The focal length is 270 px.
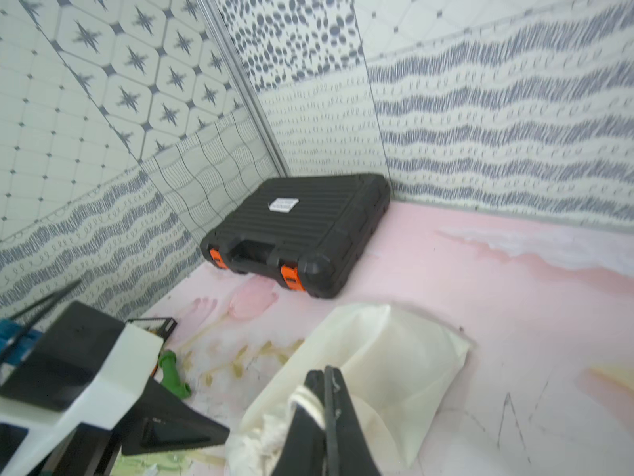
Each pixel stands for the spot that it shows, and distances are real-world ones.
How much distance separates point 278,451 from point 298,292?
0.33m

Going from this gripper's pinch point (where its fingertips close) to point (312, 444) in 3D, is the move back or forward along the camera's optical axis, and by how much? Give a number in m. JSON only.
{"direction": "back", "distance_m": 0.032}

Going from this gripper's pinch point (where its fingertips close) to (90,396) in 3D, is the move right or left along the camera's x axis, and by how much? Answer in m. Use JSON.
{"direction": "left", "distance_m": 0.097}

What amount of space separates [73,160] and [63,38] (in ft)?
0.68

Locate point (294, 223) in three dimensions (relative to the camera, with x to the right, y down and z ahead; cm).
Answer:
(-4.4, -2.7, 52.4)

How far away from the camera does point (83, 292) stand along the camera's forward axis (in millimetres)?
593

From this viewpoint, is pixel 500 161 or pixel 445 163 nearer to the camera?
pixel 500 161

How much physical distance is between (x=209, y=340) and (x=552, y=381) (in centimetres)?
48.8

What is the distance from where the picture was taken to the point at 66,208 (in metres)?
0.55

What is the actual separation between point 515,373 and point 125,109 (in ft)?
2.63

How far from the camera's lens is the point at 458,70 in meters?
0.39

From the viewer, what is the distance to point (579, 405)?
24.9 centimetres

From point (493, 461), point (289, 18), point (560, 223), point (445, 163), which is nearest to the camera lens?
point (493, 461)

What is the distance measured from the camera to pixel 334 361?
0.28m

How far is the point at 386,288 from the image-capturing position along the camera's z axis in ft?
1.41

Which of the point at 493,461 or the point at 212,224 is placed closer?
the point at 493,461

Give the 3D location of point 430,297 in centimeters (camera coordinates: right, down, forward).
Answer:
(16.6, 8.1, 38.9)

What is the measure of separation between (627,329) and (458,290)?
6.39 inches

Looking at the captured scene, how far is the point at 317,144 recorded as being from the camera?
0.71m

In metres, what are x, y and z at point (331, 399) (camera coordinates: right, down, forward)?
(0.004, 0.043, 0.078)

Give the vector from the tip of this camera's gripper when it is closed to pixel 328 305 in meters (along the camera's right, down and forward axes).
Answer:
(0.018, 0.056, 0.352)

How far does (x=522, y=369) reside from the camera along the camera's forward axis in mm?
285

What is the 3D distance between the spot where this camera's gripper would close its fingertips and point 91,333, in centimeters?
11.1

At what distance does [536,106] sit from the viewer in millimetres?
356

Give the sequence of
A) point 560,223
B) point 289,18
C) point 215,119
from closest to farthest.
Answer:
point 560,223
point 289,18
point 215,119

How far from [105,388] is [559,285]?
1.484ft
